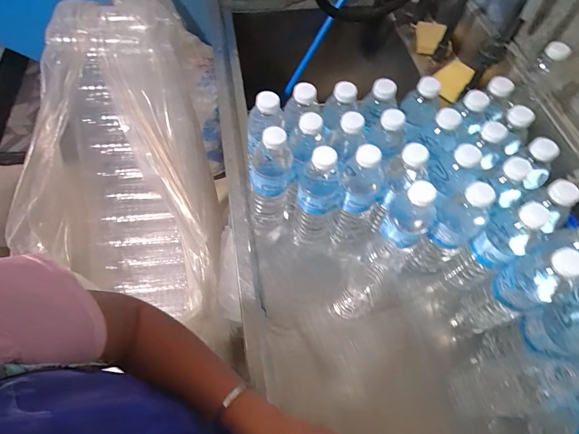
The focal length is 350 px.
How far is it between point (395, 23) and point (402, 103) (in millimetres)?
575

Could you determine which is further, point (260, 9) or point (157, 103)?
point (260, 9)

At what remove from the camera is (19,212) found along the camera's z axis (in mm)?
569

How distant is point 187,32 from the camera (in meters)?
1.168

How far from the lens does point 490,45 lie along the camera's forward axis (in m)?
0.654

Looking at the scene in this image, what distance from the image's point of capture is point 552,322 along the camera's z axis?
41.8cm

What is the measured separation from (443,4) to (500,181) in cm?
67.7

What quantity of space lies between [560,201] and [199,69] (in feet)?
3.813

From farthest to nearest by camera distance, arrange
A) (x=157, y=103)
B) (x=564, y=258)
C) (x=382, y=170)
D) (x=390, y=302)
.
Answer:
(x=157, y=103) > (x=390, y=302) > (x=382, y=170) > (x=564, y=258)

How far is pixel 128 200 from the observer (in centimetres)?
84.2

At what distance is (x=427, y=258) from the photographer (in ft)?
1.845

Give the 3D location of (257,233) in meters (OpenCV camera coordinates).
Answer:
(-0.057, 0.029, 0.622)

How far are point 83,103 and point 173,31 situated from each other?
0.252 m

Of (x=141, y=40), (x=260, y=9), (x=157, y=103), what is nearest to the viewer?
(x=141, y=40)

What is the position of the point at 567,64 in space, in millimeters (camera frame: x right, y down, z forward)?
(590, -323, 746)

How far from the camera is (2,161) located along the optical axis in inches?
66.38

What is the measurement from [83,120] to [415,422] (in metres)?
0.868

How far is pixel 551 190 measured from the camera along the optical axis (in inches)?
17.54

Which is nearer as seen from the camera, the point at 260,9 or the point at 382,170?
the point at 382,170

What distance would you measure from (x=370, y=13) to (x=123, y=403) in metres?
1.021

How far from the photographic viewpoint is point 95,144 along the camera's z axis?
30.44 inches

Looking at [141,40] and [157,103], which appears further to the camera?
[157,103]

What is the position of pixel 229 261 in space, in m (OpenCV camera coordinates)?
(-0.167, 0.124, 0.983)
